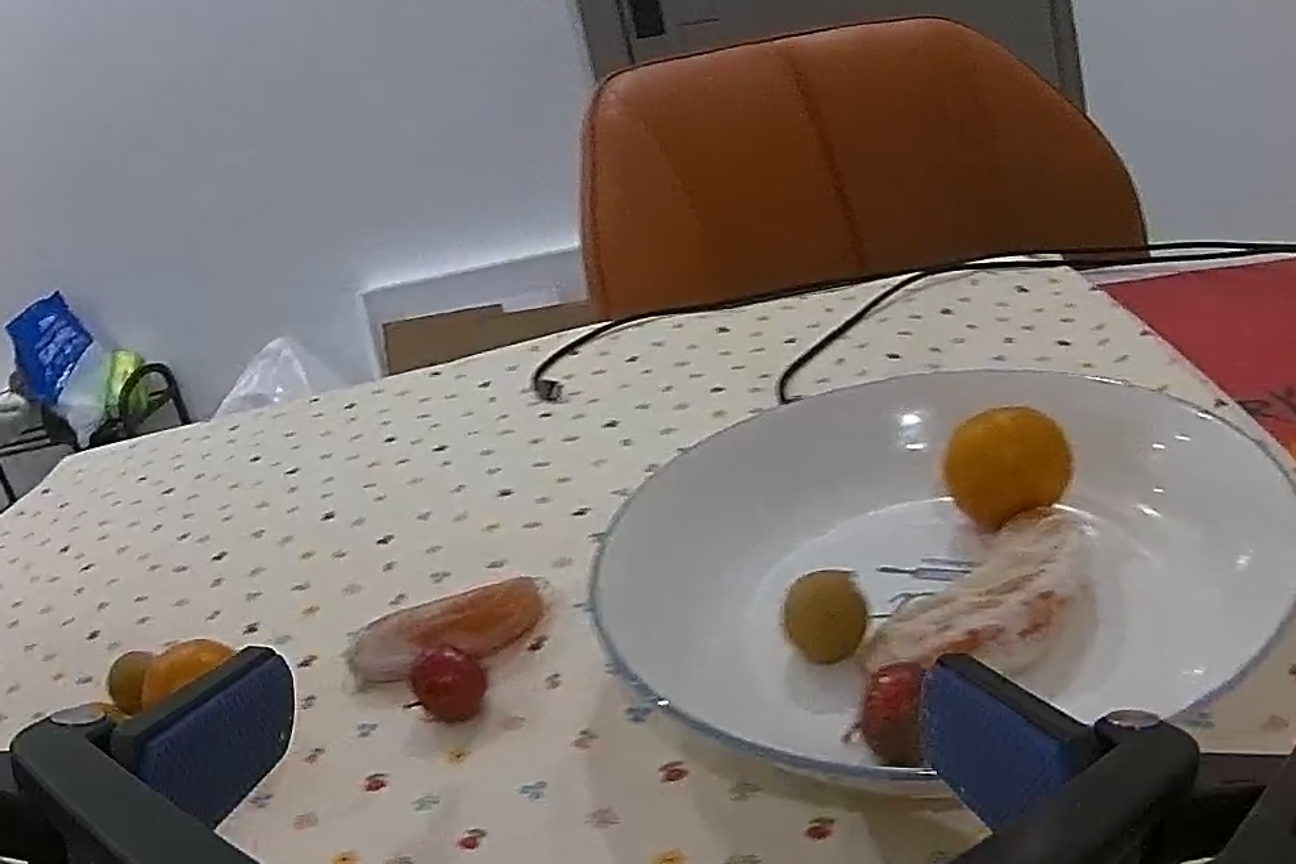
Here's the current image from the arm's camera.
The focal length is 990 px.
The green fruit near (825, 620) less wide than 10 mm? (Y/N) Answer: N.
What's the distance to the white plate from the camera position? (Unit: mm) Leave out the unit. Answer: 253
